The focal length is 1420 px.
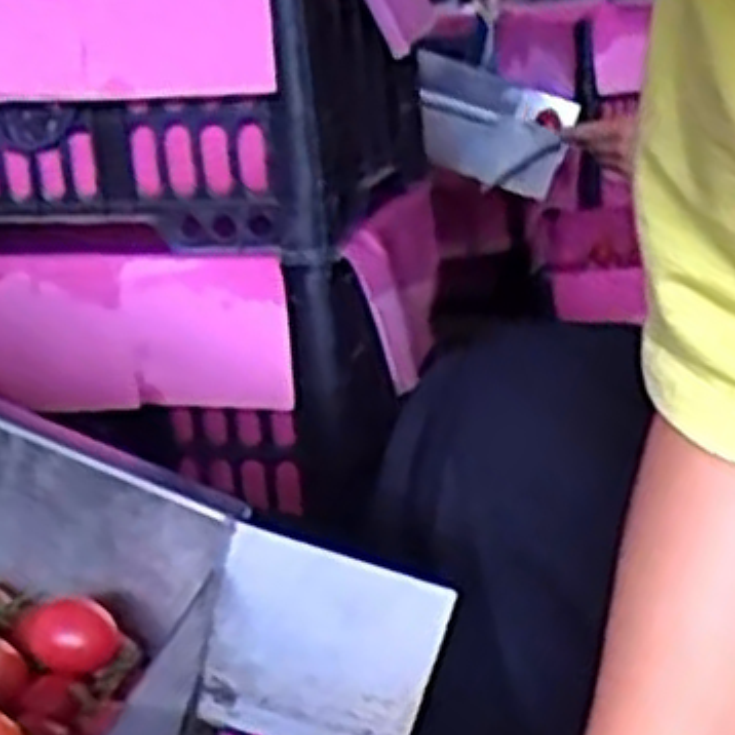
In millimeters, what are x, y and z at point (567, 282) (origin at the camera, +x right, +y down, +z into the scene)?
(220, -92, 1573)

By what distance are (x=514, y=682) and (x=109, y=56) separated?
0.437m

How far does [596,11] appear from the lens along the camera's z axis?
2252mm

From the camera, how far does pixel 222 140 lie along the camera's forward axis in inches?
32.69

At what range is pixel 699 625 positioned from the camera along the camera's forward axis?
1.320 feet

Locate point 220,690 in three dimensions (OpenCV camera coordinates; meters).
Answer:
(-0.052, 0.115, 0.499)

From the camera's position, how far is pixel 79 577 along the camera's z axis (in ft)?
1.664

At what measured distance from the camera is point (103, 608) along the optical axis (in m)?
0.486

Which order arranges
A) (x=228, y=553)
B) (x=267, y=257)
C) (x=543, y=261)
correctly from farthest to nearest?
(x=543, y=261)
(x=267, y=257)
(x=228, y=553)

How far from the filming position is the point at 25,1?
791 millimetres

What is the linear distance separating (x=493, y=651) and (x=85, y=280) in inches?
15.92

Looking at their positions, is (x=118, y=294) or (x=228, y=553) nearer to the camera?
(x=228, y=553)

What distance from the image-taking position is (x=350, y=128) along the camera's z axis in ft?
2.881

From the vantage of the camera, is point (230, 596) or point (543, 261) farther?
point (543, 261)

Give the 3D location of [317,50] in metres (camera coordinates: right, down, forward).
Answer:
(-0.028, -0.178, 0.820)

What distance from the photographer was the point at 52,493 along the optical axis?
1.632 feet

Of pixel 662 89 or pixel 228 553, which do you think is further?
pixel 228 553

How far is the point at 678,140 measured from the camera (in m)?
0.374

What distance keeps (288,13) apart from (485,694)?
1.319ft

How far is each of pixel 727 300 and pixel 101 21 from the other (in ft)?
1.679

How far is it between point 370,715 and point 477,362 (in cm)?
15.3

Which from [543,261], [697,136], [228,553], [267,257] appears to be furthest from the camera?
[543,261]

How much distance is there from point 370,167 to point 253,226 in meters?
0.122
